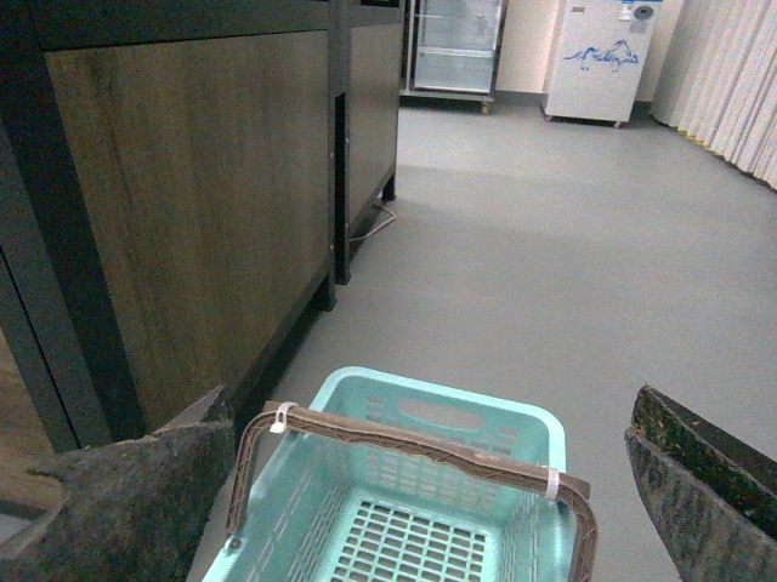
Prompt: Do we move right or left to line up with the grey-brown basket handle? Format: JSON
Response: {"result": "right"}

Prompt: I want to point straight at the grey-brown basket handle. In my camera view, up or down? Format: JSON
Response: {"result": "down"}

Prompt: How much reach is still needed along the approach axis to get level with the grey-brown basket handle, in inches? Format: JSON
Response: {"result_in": 6.5}

